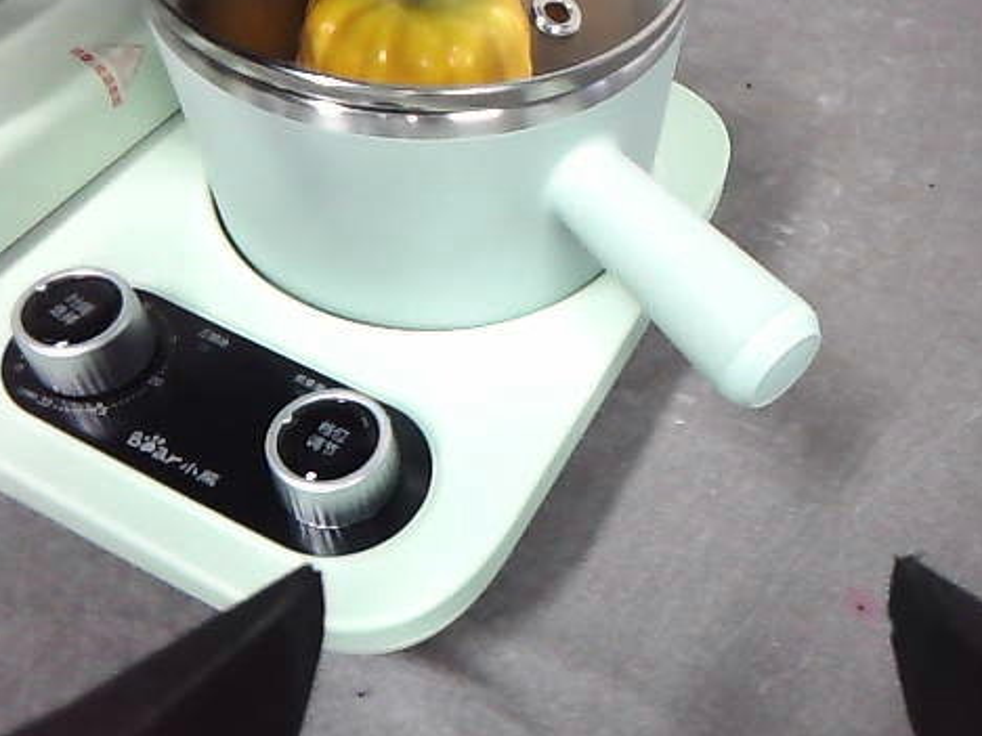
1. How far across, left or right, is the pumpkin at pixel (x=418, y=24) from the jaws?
Left 6.1 centimetres
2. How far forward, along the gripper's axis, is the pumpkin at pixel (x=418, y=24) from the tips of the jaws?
22.5 centimetres
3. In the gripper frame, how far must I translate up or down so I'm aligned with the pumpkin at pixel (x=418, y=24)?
Up 6.4 centimetres
